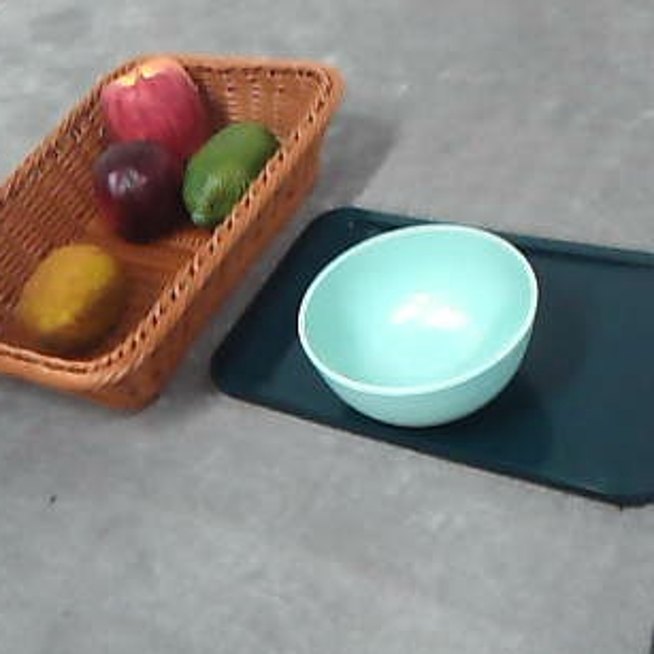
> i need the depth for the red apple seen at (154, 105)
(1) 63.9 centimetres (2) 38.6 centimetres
(1) 63.9 centimetres
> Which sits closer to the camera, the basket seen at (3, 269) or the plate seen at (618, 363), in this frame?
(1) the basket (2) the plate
(2) the plate
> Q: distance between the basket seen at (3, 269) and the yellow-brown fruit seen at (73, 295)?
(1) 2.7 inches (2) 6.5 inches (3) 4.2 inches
(3) 4.2 inches
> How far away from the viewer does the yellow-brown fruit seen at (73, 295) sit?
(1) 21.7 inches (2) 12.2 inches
(1) 21.7 inches
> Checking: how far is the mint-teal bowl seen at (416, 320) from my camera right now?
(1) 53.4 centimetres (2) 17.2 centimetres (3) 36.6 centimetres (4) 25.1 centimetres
(1) 53.4 centimetres
